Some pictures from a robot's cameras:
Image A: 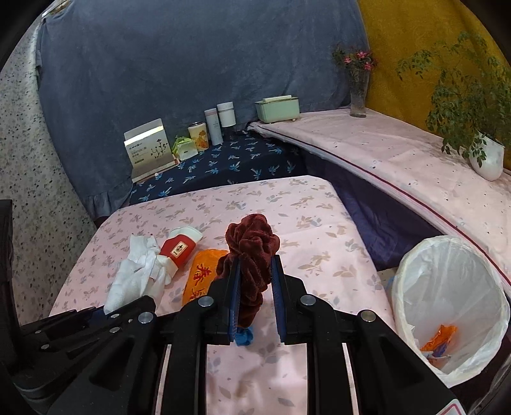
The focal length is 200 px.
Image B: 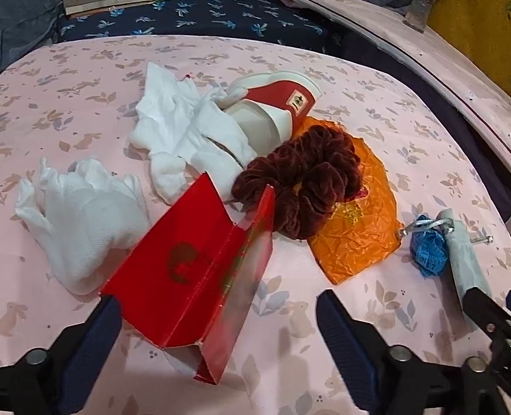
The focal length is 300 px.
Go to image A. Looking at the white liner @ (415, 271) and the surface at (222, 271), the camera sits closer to the surface at (222, 271).
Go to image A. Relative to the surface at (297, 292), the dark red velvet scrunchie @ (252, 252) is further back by 3.1 centimetres.
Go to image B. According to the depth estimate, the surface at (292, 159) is 19.6 centimetres from the camera.
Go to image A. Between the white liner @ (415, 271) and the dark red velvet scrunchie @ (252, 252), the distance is 32.9 centimetres.
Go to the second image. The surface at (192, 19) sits 53.2 centimetres from the camera.
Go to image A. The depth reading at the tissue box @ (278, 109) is 81.3 centimetres.
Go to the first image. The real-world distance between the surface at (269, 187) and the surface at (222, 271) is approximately 33.9 centimetres.
